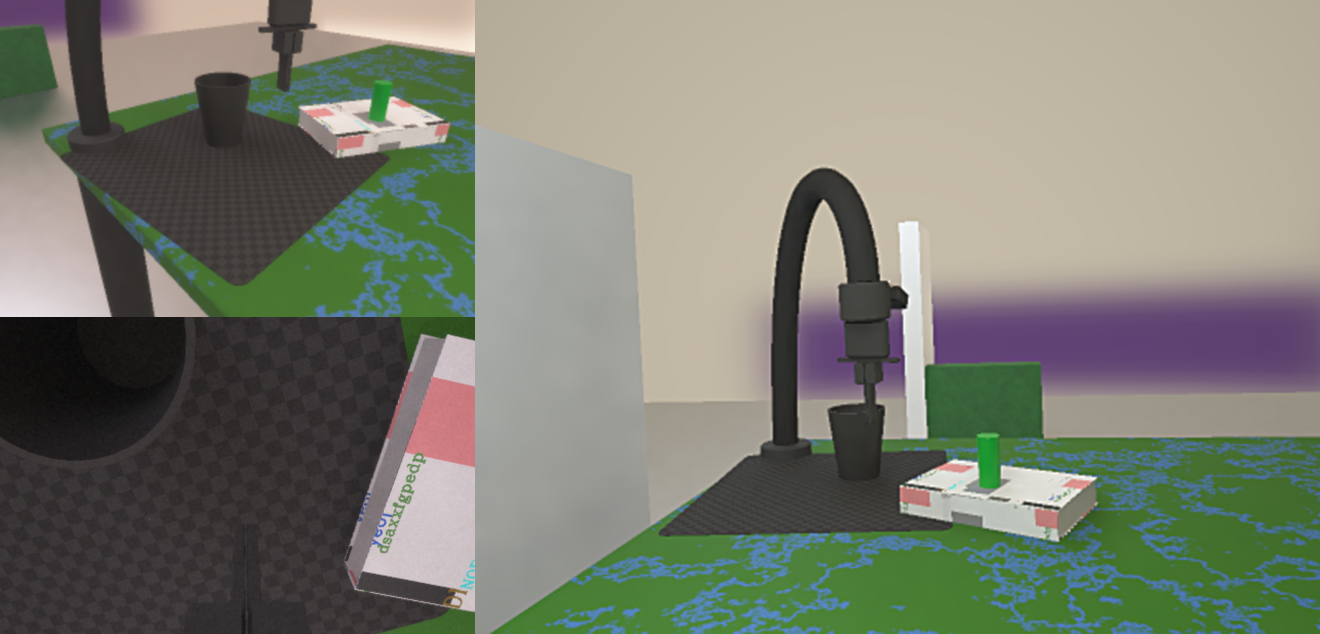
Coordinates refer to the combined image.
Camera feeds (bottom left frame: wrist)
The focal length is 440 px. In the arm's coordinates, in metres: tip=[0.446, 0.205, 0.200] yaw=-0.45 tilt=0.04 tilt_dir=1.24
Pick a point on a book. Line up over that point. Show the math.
Book: at (470, 484)
Spot straight below the gripper: (245, 472)
Gap right in the image ~ 0.117 m
Gap up in the image ~ 0.001 m
Image right, in the arm's axes = (cos(yaw), sin(yaw)) = (cos(-0.45), sin(-0.45)) = (0.900, -0.435)
Image up, in the arm's axes = (-sin(yaw), cos(yaw)) = (0.435, 0.900)
Move = gap right * image right + gap up * image up = 0.117 * (0.900, -0.435) + 0.001 * (0.435, 0.900) = (0.106, -0.050) m
Target = tip + move = (0.446, 0.205) + (0.106, -0.050) = (0.552, 0.155) m
Distance to move = sqrt(0.106**2 + (-0.050)**2) = 0.117 m
Lined up before moving (within 0.02 m)? 0.117 >= 0.02, so no
